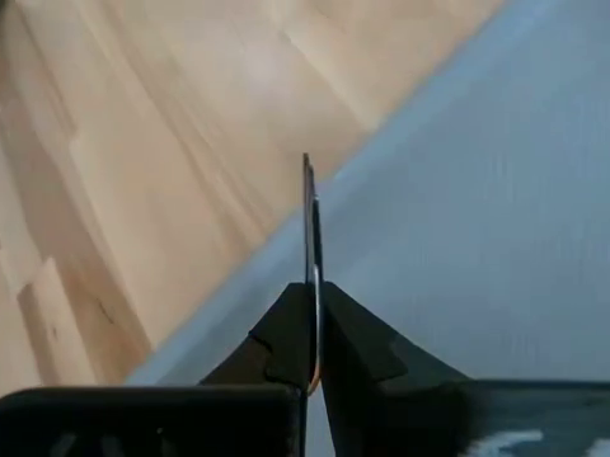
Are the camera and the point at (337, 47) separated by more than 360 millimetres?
nope
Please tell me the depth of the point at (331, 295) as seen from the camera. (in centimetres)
Estimated at 9.6 centimetres.
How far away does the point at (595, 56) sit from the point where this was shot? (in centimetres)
Around 11.7 centimetres.
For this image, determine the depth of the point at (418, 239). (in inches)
Close to 5.2 inches.
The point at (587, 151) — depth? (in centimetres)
11.5 centimetres from the camera.
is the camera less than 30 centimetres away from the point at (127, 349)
yep
